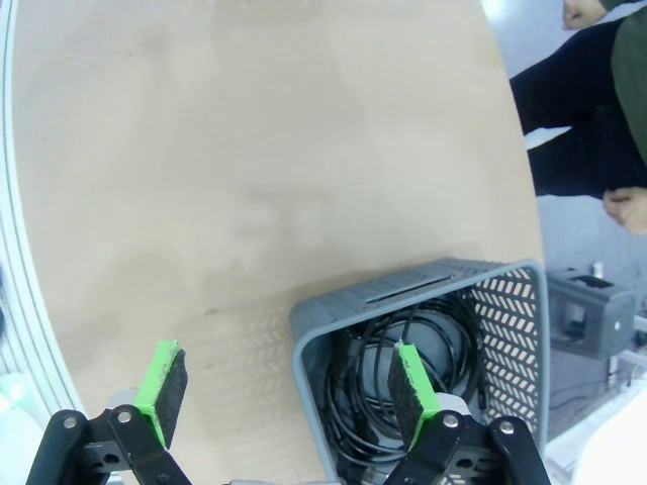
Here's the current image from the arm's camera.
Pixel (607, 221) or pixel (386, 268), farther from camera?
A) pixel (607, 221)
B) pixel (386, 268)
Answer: A
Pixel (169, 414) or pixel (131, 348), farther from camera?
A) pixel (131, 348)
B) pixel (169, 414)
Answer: A
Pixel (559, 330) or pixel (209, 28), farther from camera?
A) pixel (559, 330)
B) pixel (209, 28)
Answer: A
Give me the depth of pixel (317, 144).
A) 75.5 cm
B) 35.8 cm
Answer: B
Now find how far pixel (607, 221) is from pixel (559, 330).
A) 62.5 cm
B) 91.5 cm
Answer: A
